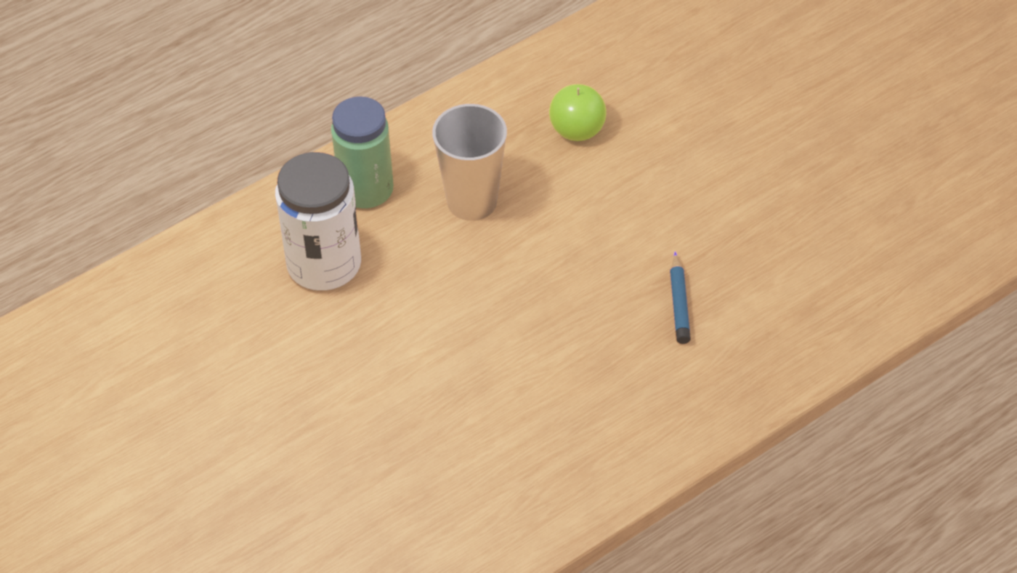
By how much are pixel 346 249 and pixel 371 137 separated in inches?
4.72

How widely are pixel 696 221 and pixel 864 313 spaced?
0.209 m

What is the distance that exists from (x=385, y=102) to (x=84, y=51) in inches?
19.53

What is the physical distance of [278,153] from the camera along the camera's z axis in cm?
321.8

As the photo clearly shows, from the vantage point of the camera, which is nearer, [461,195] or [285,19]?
[461,195]

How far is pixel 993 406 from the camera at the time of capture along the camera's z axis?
2.927 metres

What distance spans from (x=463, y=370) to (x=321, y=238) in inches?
7.79

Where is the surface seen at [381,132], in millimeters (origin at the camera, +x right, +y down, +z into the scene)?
(-133, -161, 2200)

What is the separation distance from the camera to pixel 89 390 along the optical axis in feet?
7.032

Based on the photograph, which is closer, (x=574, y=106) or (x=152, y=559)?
(x=152, y=559)

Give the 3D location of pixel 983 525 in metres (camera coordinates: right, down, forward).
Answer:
(0.636, 0.319, 2.813)

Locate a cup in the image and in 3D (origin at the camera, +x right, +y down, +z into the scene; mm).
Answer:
[470, 158], at (-39, -132, 2175)

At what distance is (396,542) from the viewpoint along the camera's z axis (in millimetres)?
2033

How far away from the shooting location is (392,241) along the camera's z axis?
2257mm

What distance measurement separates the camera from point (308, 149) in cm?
322.3

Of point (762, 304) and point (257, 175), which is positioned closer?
point (762, 304)

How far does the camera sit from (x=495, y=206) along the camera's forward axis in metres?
2.278

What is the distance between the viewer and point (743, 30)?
243.9cm
